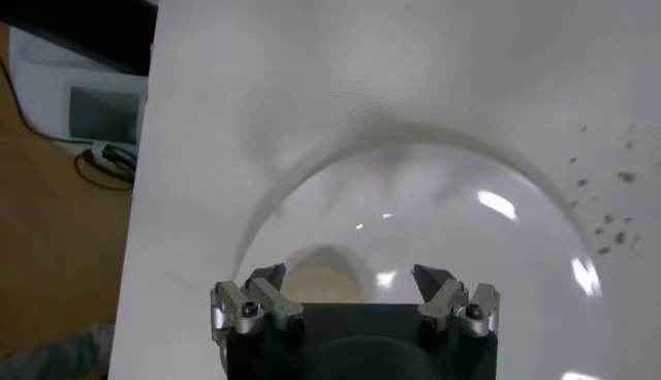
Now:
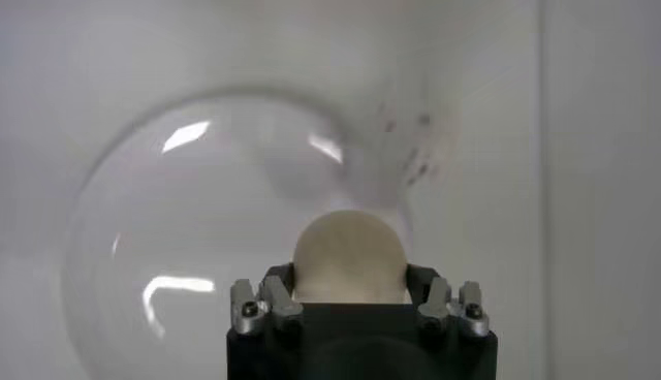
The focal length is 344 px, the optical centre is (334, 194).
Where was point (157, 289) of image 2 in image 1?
hidden
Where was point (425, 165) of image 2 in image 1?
[621, 233]
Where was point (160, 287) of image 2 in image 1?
hidden
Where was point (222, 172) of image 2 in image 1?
[390, 224]
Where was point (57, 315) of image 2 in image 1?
[213, 356]
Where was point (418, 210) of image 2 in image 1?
[609, 286]
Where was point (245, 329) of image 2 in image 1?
on the gripper
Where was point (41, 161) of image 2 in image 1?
[211, 196]
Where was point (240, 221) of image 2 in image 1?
[403, 279]
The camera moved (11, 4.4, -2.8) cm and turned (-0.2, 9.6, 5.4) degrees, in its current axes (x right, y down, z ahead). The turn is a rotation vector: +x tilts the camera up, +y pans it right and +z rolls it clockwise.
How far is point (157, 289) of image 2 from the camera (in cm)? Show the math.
Same point in image 1: hidden, so can't triangulate
Depth by eye ≈ 32.3 cm
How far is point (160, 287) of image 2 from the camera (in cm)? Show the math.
Same point in image 1: hidden, so can't triangulate
Depth by eye ≈ 32.3 cm
